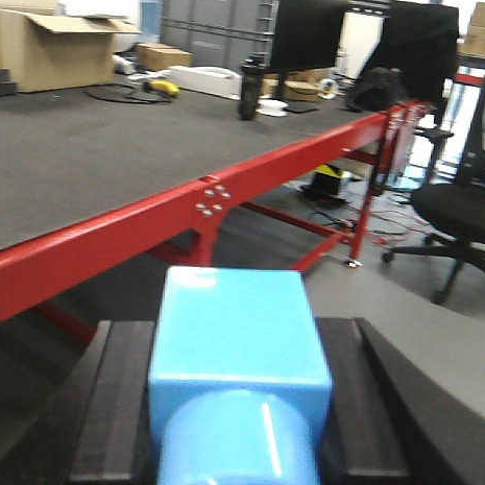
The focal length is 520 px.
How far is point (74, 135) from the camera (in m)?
1.416
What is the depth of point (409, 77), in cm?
249.4
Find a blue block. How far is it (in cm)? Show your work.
Position in the image: (241, 385)
Edge pixels: (149, 376), (330, 376)
Apparent size = 330 - 149 = 181 px
Real size ≈ 3.0 cm
Depth = focal length × real size / apparent size = 520 × 3.0 / 181 = 8.6 cm
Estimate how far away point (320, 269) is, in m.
2.406
